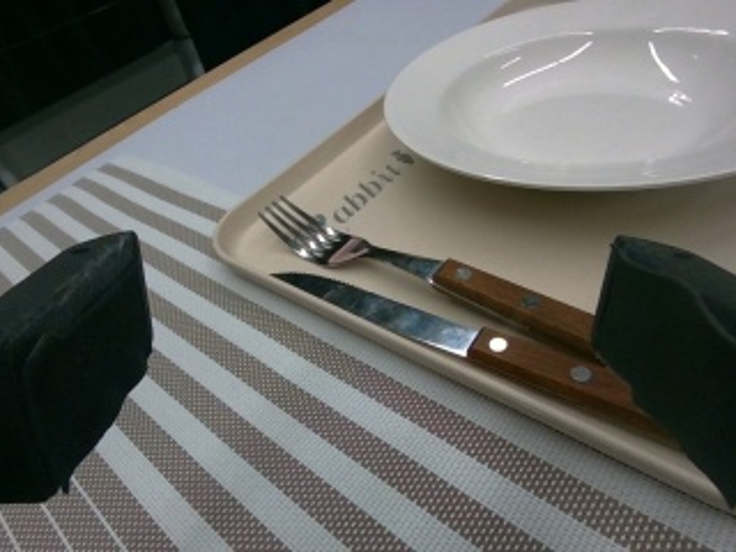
* **pixel (447, 525) observed depth:** 14.7 cm
* **the wooden handles at (539, 369) depth value:** 16.6 cm
* **distance between pixel (732, 51) and the wooden handles at (539, 369):** 22.1 cm
* **estimated 3D distance, pixel (226, 277) to pixel (442, 79):** 17.3 cm
* **Distance (pixel (442, 497), pixel (125, 523)):** 10.7 cm
* **pixel (732, 51) depth:** 26.8 cm
* **depth reading for pixel (226, 277):** 25.3 cm
* **lens-to-pixel (497, 300) distance:** 18.6 cm
